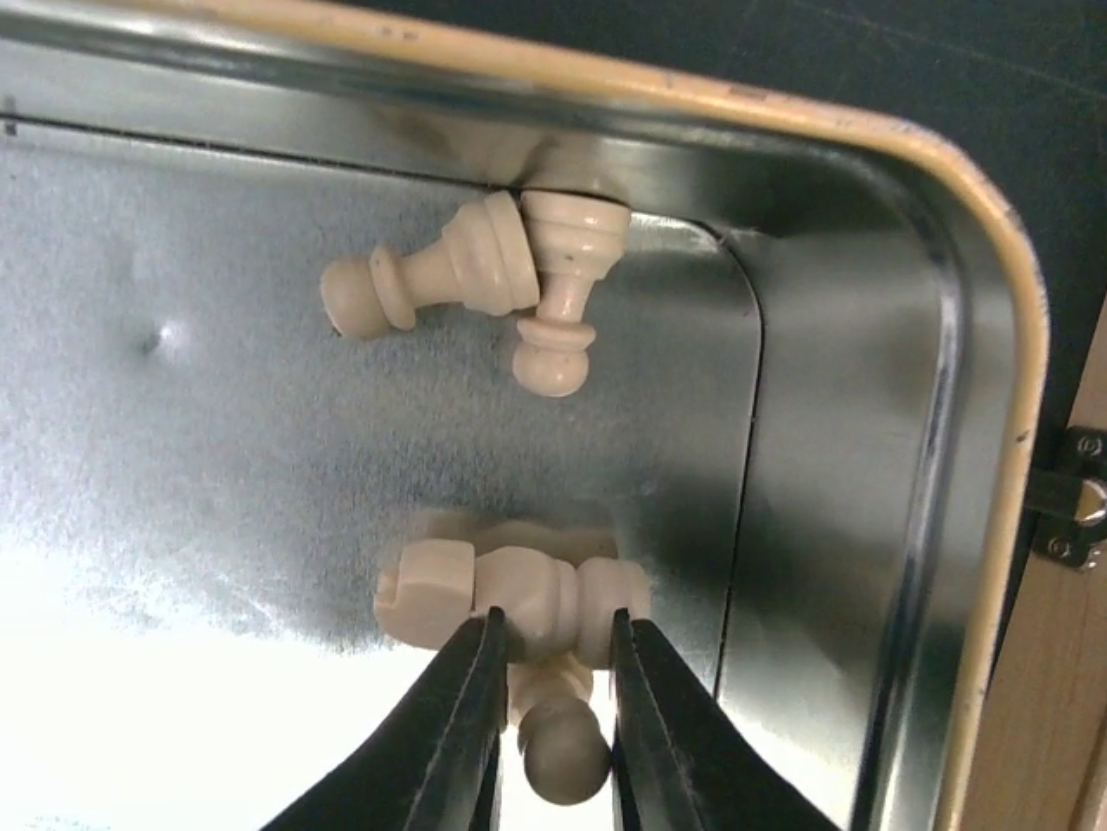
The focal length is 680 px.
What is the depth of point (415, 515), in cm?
10.6
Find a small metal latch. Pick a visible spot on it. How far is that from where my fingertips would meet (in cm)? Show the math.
Where the fingertips would meet: at (559, 654), depth ≈ 9.6 cm
Small metal latch: at (1066, 494), depth ≈ 12.3 cm
Ahead = object depth - fingertip depth = 12.3 - 9.6 = 2.7 cm
Right of the fingertips ≈ 9.3 cm
Down from the fingertips ≈ -1.9 cm
Distance = √(ahead² + right² + down²) = √(2.7² + 9.3² + (-1.9)²) = 9.9 cm
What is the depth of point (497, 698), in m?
0.082
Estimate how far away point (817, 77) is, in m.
0.113
